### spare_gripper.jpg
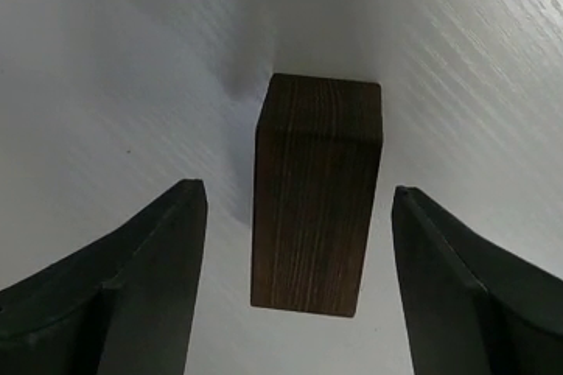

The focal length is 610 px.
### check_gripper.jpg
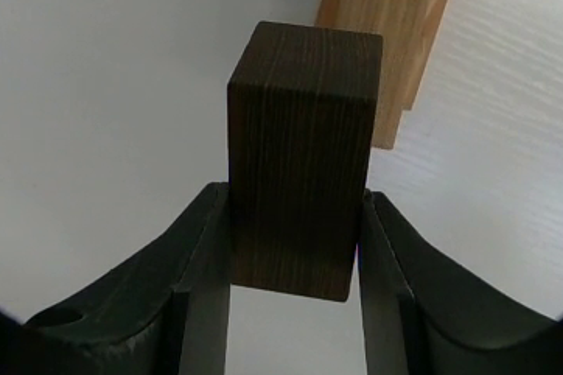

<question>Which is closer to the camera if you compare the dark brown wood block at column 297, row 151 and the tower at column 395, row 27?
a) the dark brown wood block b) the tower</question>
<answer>a</answer>
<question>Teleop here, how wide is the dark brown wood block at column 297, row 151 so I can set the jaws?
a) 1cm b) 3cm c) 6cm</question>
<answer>b</answer>
